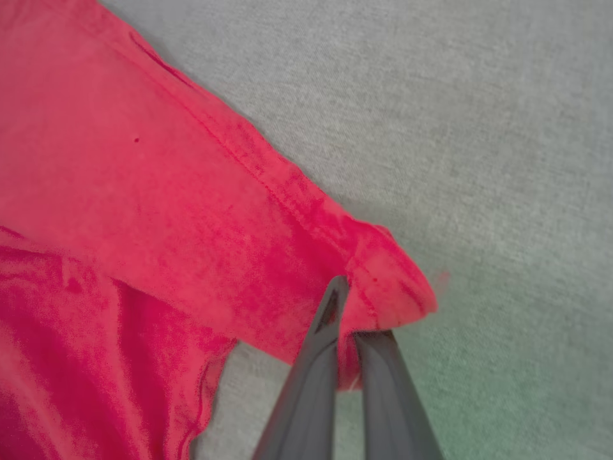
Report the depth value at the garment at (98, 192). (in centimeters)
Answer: Somewhere near 15.2 cm.
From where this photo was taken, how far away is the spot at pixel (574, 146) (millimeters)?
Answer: I'd estimate 120 mm.
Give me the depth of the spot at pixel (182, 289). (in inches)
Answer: The camera is 5.1 in from the spot at pixel (182, 289).
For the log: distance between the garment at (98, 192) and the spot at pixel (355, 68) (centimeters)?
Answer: It comes to 13.0 cm.
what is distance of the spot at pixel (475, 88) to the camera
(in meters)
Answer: 0.136 m.
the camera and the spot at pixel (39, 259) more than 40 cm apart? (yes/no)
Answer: No
